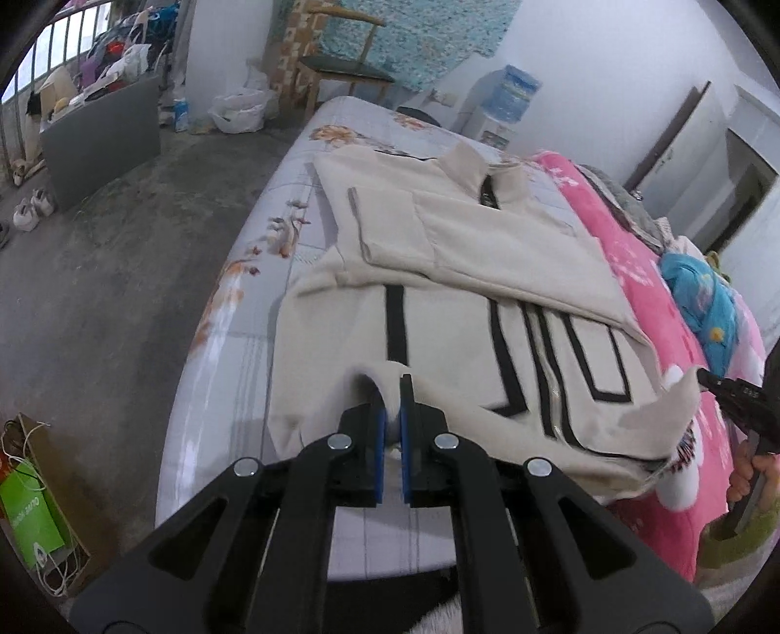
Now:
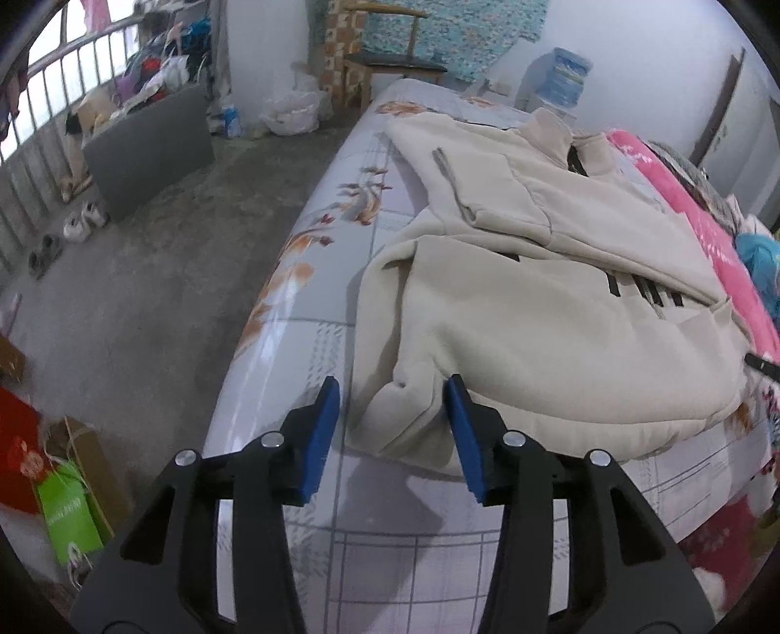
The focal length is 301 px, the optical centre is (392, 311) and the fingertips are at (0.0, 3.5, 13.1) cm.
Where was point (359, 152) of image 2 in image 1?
[288, 183]
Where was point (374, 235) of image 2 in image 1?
[291, 267]
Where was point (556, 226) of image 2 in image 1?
[441, 261]
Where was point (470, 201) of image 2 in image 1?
[369, 240]
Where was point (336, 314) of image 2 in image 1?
[261, 329]
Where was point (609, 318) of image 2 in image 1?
[485, 343]
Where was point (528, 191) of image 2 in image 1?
[424, 228]
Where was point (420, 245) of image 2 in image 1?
[321, 281]
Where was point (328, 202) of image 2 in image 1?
[258, 234]
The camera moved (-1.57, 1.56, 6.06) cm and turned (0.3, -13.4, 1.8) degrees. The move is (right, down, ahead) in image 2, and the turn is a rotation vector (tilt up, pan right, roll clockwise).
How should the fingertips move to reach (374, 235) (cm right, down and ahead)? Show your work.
In image 1: (291, 267)
Lens distortion: small
Corrected for the turn = (291, 267) rotated by (-0.3, 13.4, -1.8) degrees = (364, 273)
Parallax in y = 273 - 235 = 38 px
Pixels from centre = 273 - 311 = -38 px
Depth = (focal length × move down - pixels from centre × move ahead) / parallax = (301 × 1.56 - (-38) × 6.06) / 38 = (469.56 - (-230.28)) / 38 = 699.84 / 38 = 18.4 cm
Right of the camera = (x - centre x) × depth / focal length = (374 - 392) × 18.4 / 301 = -1.1 cm
Down from the camera = (y - centre y) × depth / focal length = (235 - 311) × 18.4 / 301 = -4.6 cm
Offset = (right, down, depth) - fingertips = (-1.1, -4.6, 18.4) - (0.0, 3.5, 13.1) = (-1.1, -8.1, 5.3) cm
Would the fingertips close on that exact spot? no
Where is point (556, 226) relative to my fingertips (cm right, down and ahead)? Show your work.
In image 1: (441, 261)
Lens distortion: too large to triangulate
Depth by eye ≈ 19.0 cm
Right of the camera ≈ 12.0 cm
Down from the camera ≈ -6.2 cm
Offset = (right, down, depth) - fingertips = (12.0, -6.2, 19.0) - (0.0, 3.5, 13.1) = (12.0, -9.7, 5.9) cm
Would the fingertips close on that exact spot? no
